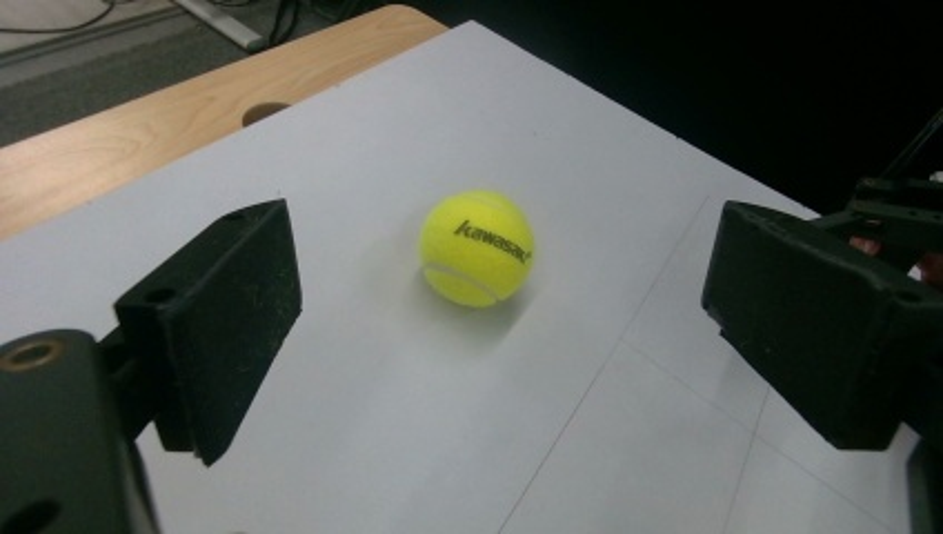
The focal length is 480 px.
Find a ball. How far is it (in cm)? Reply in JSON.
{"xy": [477, 245], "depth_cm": 25.1}
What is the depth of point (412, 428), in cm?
24.5
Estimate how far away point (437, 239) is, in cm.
25.9
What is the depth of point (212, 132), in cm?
37.7
